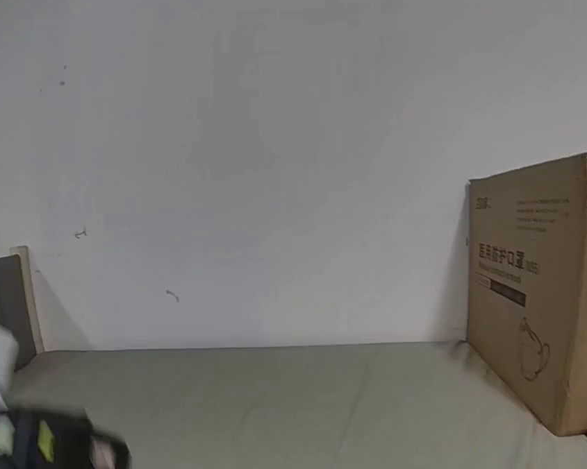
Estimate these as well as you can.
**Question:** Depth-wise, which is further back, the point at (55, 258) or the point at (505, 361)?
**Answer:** point at (55, 258)

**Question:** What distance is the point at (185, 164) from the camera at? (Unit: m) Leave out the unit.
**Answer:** 1.197

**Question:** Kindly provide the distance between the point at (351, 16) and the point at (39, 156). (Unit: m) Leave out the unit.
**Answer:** 1.135

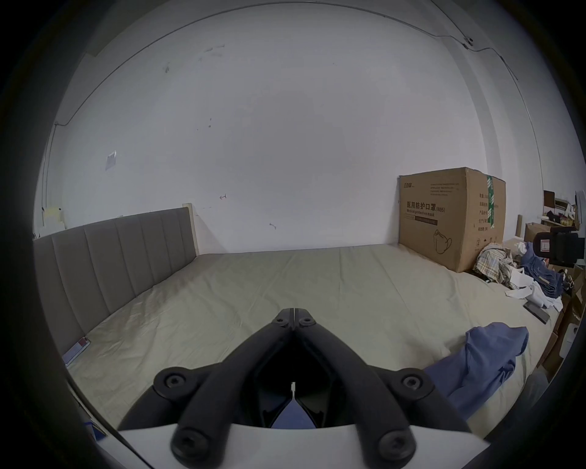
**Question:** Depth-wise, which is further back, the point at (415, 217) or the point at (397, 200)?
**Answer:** point at (397, 200)

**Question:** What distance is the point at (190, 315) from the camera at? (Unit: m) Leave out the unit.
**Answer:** 0.456

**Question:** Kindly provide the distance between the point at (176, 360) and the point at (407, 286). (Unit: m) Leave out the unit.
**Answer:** 0.771

